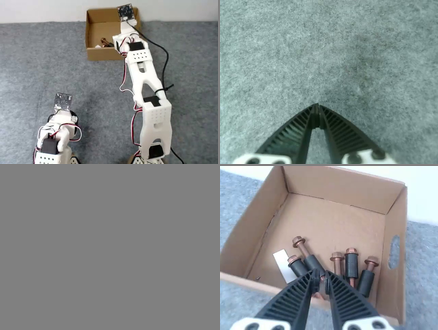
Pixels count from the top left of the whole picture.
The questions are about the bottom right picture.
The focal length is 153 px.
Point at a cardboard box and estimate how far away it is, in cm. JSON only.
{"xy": [336, 186], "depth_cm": 25.5}
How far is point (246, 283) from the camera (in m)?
0.15
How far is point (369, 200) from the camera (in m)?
0.26
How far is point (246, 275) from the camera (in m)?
0.21
